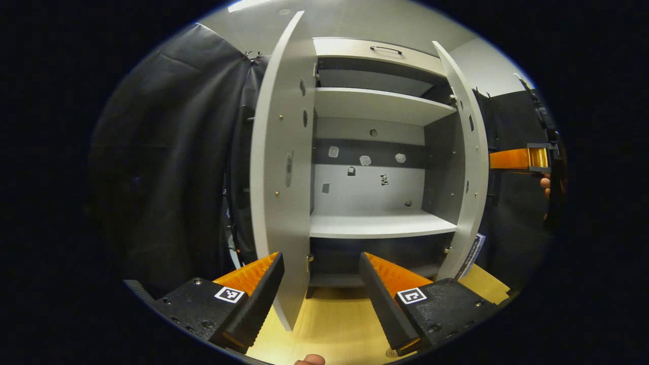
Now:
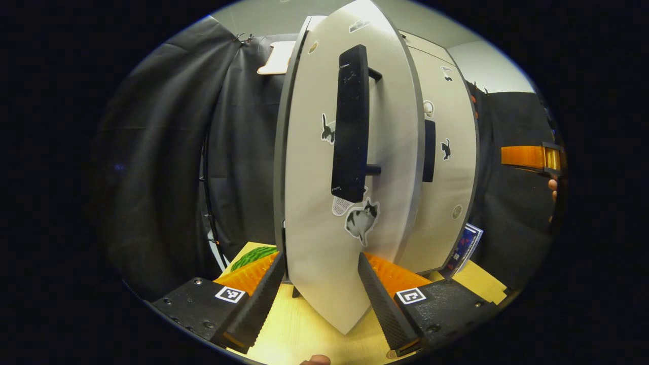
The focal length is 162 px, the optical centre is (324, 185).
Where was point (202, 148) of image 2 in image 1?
[224, 166]
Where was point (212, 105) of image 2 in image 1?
[231, 126]
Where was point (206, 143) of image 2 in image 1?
[228, 161]
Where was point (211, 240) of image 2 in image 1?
[231, 248]
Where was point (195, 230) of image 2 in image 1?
[218, 239]
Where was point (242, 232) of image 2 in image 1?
hidden
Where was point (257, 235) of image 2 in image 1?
hidden
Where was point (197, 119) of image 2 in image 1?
[219, 140]
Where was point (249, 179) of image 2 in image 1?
hidden
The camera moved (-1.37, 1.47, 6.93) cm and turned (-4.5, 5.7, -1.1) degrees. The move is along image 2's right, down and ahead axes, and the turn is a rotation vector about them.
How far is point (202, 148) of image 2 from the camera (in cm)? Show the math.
Match in image 1: (224, 166)
Lens distortion: too large to triangulate
Estimated depth ≈ 51.1 cm
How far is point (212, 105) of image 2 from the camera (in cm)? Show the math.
Match in image 1: (231, 126)
Lens distortion: too large to triangulate
Estimated depth ≈ 48.6 cm
